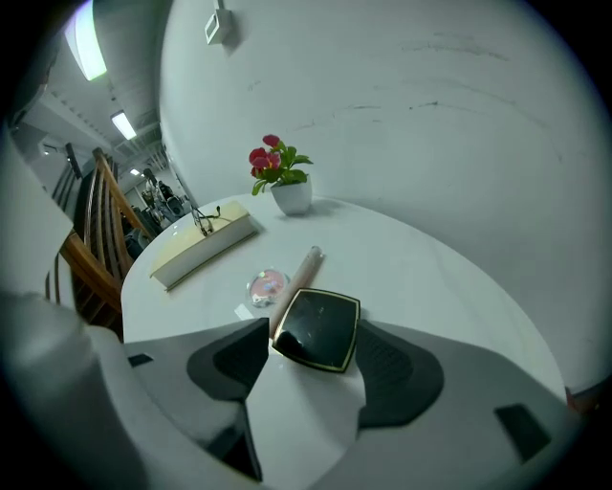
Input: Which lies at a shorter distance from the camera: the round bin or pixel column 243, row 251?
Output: Not in frame.
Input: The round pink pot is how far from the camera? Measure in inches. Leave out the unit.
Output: 7.1
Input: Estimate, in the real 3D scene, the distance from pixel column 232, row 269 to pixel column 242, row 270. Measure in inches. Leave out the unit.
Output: 0.9
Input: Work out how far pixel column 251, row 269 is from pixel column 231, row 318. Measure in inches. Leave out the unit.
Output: 3.1
